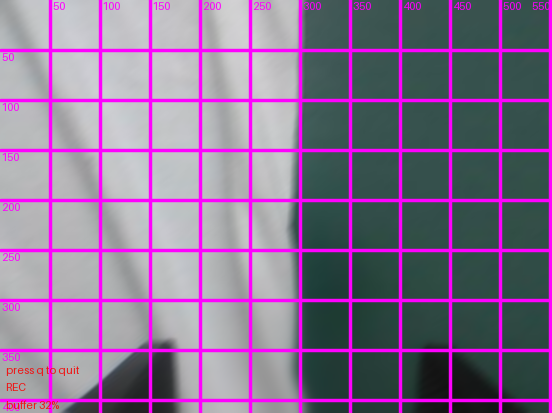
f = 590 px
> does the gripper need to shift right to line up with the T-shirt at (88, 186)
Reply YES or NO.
NO
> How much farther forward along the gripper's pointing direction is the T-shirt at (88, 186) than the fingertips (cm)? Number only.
18.3
